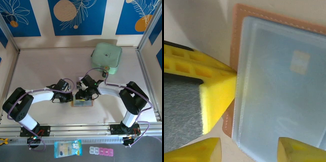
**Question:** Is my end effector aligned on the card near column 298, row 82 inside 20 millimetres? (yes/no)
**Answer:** No.

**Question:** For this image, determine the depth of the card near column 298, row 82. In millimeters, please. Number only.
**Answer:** 98

